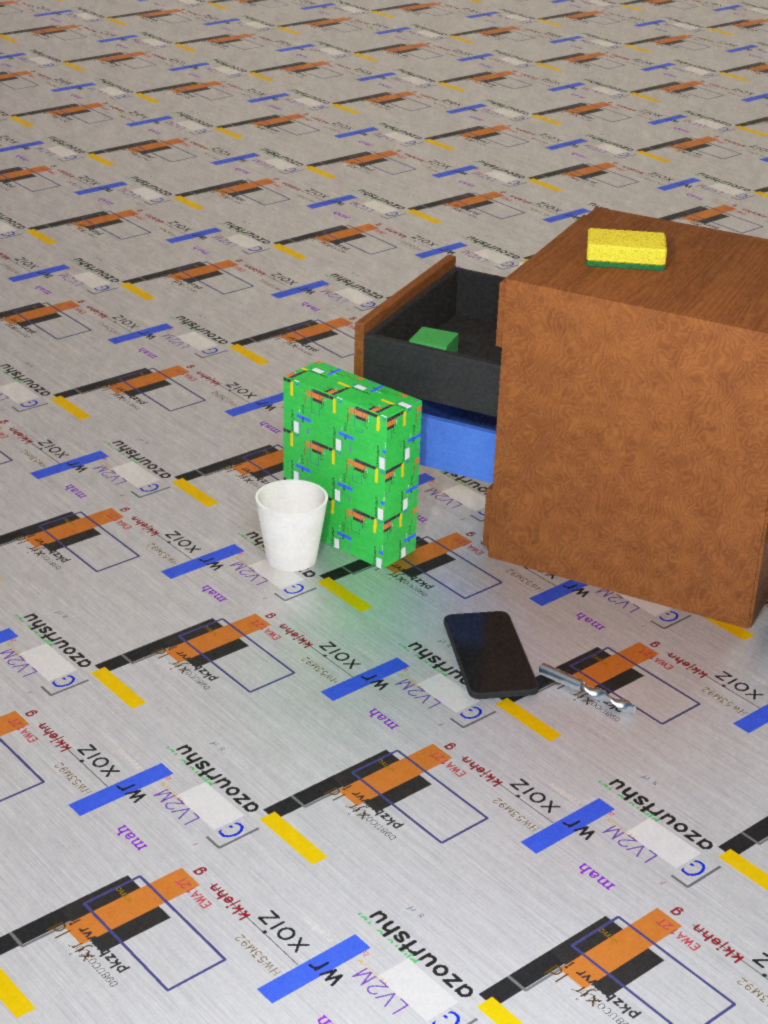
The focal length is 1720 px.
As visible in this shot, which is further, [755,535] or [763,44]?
[763,44]

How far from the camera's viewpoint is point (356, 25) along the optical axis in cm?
430.6

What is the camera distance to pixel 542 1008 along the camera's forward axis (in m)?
1.424

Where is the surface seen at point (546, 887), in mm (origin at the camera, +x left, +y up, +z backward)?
(-147, -339, -1553)

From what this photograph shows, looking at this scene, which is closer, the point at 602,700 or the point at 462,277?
the point at 602,700

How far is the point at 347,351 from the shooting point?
2.569 meters

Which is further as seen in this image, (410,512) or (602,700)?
(410,512)

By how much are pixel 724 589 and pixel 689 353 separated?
11.10 inches

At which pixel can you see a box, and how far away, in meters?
[355,458], 1.986 meters

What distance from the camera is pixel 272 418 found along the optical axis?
236.6 centimetres

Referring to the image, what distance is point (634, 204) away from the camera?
10.448 feet

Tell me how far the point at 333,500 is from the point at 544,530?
252mm

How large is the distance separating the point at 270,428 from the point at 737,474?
72.4 centimetres

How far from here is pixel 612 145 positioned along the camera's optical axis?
349.7 cm

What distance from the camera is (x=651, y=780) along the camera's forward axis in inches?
66.63

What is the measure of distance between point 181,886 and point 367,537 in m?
0.593

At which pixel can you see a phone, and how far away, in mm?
(490, 655), 1860 mm

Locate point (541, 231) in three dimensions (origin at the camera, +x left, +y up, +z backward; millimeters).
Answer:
(-279, 497, -3044)

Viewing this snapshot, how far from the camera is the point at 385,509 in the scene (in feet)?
6.519
